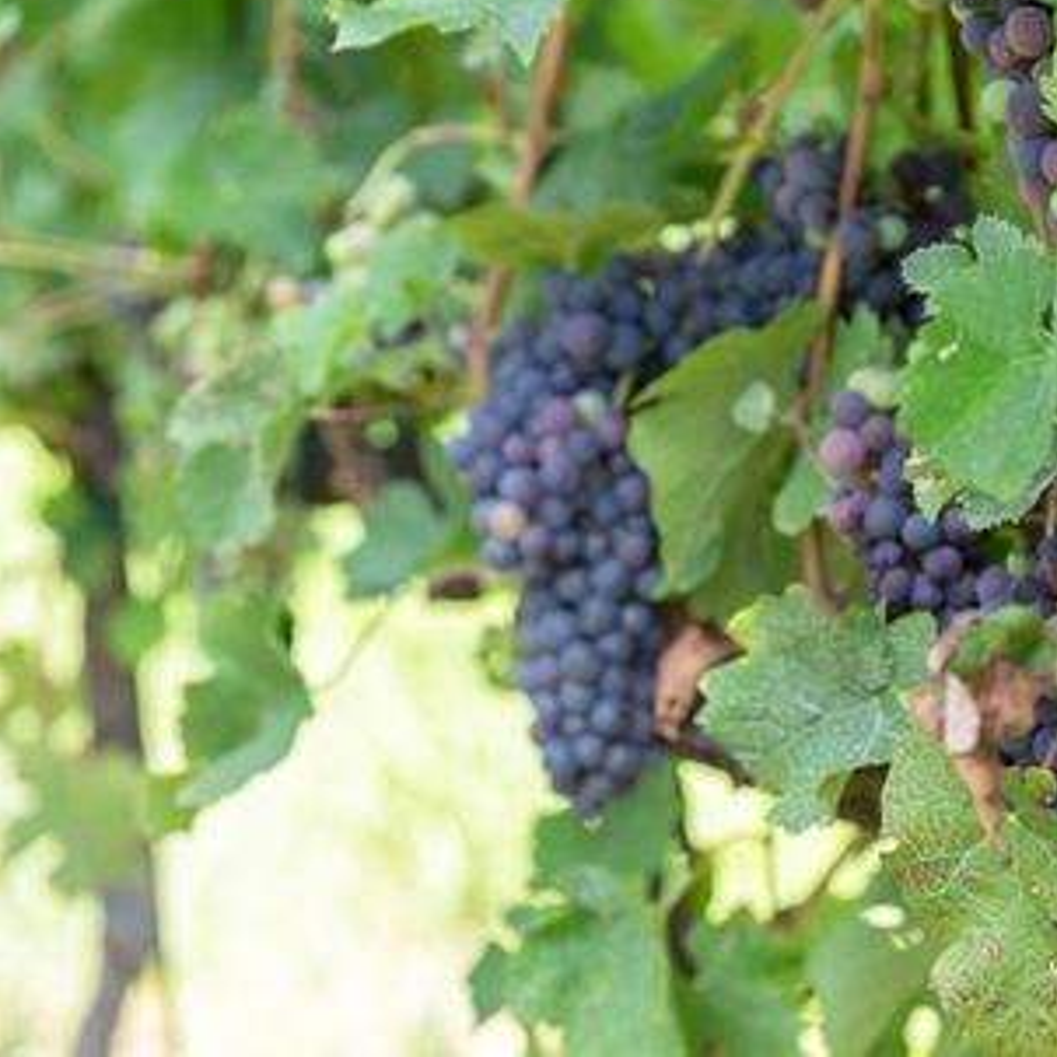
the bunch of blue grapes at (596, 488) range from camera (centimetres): 126.0
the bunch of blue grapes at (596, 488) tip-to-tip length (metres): 0.180
